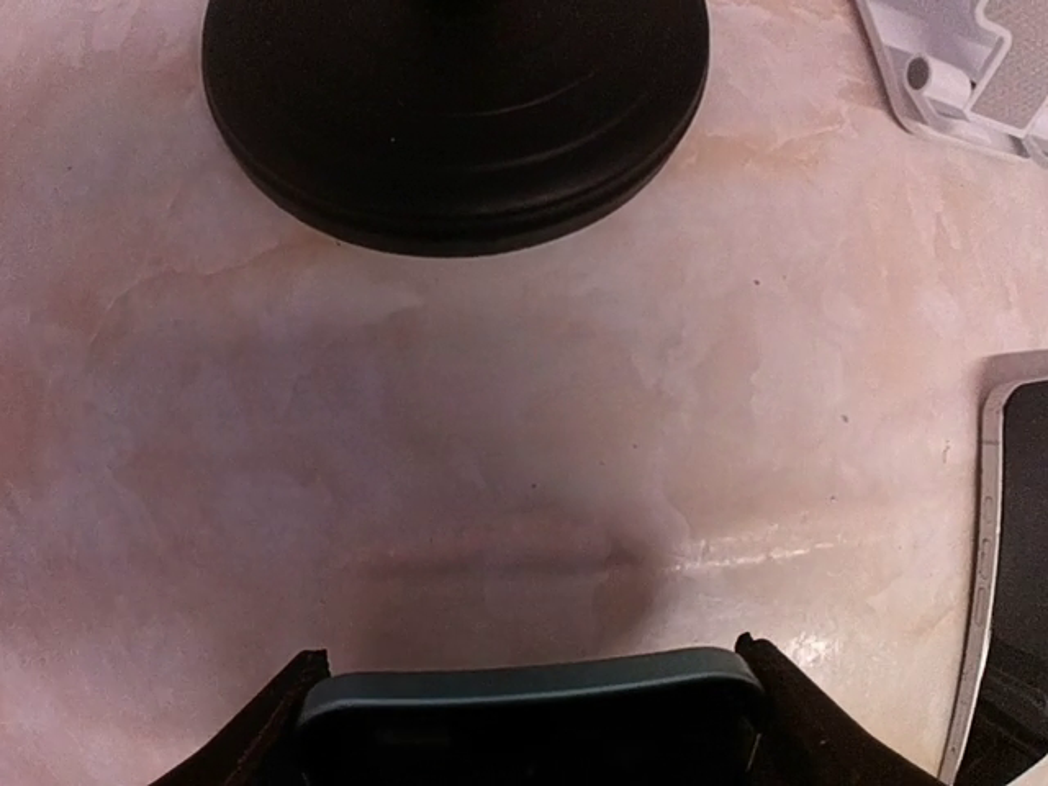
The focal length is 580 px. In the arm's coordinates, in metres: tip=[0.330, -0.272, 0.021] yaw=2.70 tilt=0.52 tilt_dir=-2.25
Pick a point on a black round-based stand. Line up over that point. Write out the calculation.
Black round-based stand: at (416, 126)
Where the gripper would land: (532, 680)
Gap right in the picture ≈ -0.019 m
Gap up in the picture ≈ 0.099 m
Picture right, in the arm's axes = (cos(yaw), sin(yaw)) = (cos(2.70), sin(2.70)) = (-0.904, 0.427)
Picture up, in the arm's axes = (-sin(yaw), cos(yaw)) = (-0.427, -0.904)
Move = gap right × picture right + gap up × picture up = -0.019 × (-0.904, 0.427) + 0.099 × (-0.427, -0.904) = (-0.025, -0.098) m
Goal = tip + move = (0.330, -0.272) + (-0.025, -0.098) = (0.305, -0.370) m
Distance to move = √((-0.025)² + (-0.098)²) = 0.101 m
Lined up already (within 0.02 m)? 0.101 ≥ 0.02, so no
